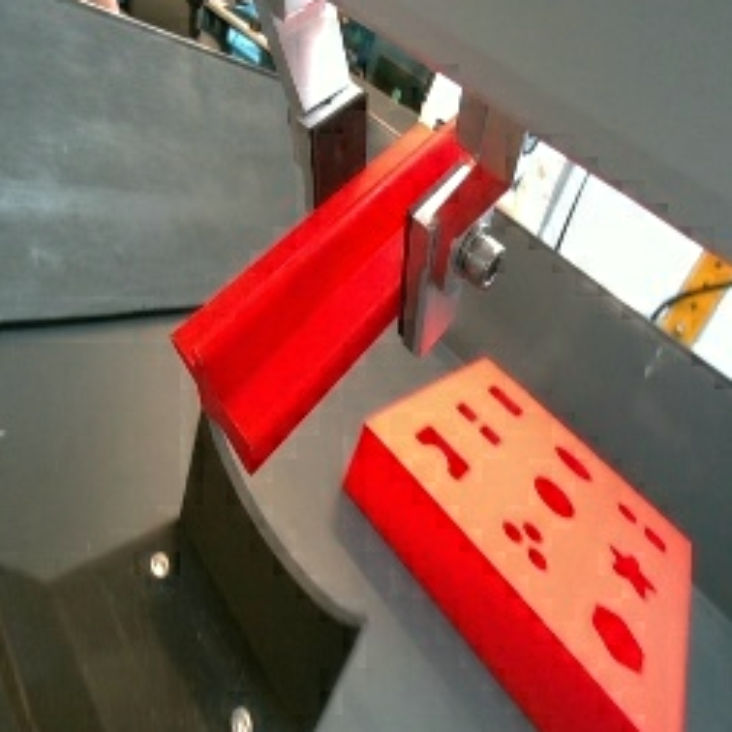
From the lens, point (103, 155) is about 37.3 cm away.
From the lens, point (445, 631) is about 30.2 cm away.
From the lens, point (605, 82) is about 5.7 cm away.
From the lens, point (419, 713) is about 25.6 cm away.
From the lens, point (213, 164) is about 45.8 cm away.
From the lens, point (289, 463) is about 34.5 cm away.
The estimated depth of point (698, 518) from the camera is 46.9 cm.
